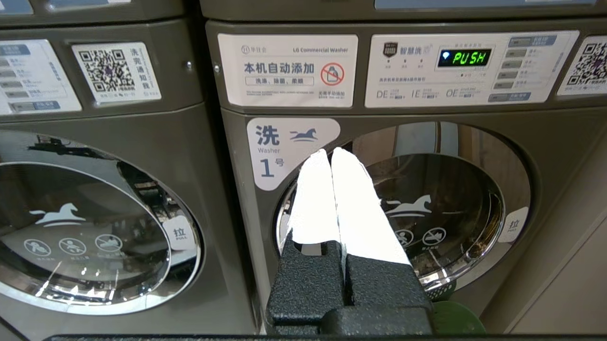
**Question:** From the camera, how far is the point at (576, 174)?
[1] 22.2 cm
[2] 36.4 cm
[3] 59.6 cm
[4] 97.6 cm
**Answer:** [3]

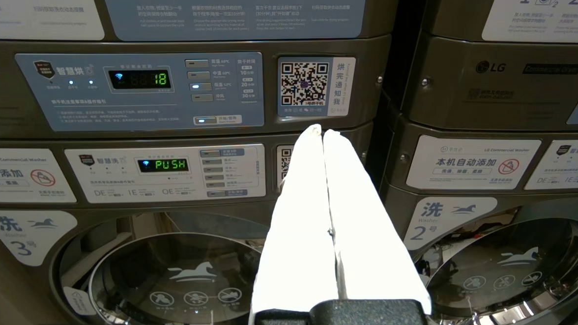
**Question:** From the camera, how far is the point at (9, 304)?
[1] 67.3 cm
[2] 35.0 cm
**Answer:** [1]

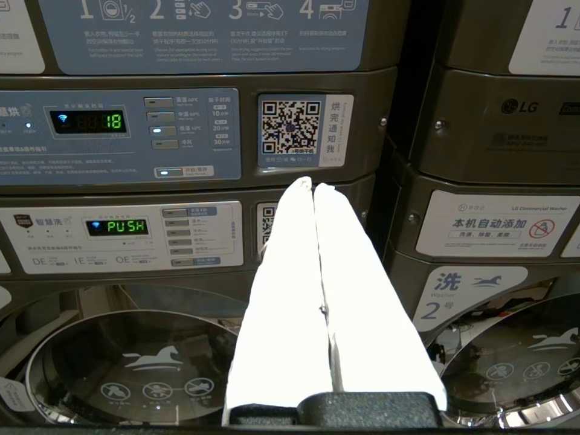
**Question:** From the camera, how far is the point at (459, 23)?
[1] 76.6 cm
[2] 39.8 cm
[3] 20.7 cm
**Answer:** [2]

